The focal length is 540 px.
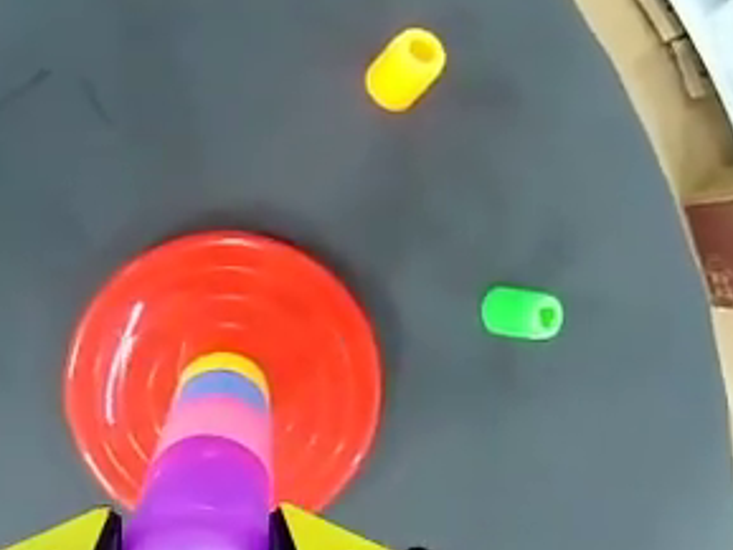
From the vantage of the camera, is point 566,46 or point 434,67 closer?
point 434,67

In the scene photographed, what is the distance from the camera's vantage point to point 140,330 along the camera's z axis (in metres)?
0.24

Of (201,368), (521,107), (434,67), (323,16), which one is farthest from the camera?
(521,107)

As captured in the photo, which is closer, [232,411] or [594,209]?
[232,411]

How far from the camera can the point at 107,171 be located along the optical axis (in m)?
0.26

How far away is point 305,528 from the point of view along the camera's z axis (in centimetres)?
10.4

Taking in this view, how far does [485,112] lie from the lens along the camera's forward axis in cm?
31.5

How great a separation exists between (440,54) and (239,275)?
153 mm

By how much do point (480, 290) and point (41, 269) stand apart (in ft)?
0.82

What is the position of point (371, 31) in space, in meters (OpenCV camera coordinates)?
(0.010, -0.144, 0.298)

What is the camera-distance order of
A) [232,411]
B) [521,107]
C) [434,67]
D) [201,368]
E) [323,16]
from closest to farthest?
[232,411]
[201,368]
[434,67]
[323,16]
[521,107]

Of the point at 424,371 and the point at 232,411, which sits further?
the point at 424,371

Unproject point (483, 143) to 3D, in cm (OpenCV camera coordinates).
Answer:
(7.3, -7.9, 31.4)

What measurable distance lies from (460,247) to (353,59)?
12.3 cm

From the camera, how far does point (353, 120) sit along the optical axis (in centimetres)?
29.5

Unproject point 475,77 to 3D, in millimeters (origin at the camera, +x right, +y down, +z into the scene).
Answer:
(73, -120, 313)

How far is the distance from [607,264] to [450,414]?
5.75 inches

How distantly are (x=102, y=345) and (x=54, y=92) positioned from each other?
149 mm

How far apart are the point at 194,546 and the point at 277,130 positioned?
0.768 feet

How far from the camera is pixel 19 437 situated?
0.25 meters

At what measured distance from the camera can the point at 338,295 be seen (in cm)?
27.4

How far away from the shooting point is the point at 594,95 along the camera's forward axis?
1.097 feet

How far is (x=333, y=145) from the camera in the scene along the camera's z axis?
292 mm
